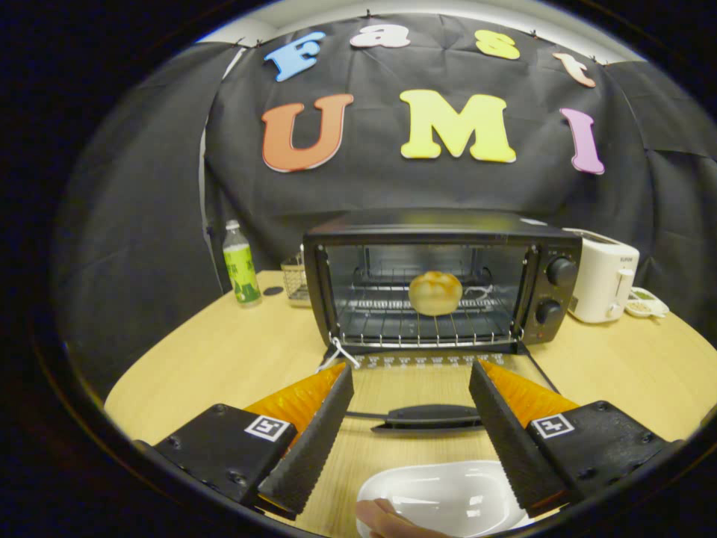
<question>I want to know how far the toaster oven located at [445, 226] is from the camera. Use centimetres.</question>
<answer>24.5 centimetres.</answer>
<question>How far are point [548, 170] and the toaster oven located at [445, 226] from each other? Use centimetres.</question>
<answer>The distance is about 62.1 centimetres.</answer>
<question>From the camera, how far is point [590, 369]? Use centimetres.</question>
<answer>About 19.3 centimetres.</answer>
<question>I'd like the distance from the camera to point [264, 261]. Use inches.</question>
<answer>Somewhere near 31.0 inches.</answer>
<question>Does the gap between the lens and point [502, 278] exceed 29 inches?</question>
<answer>No</answer>
